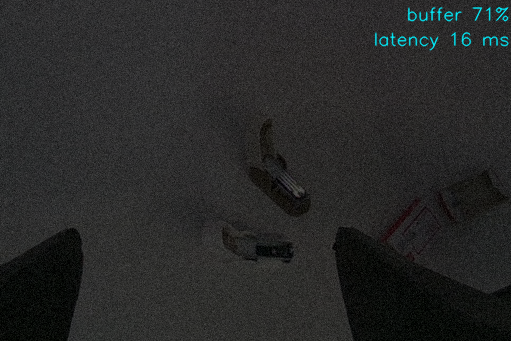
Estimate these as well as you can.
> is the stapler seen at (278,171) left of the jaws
no
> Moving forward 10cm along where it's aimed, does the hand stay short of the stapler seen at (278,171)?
yes
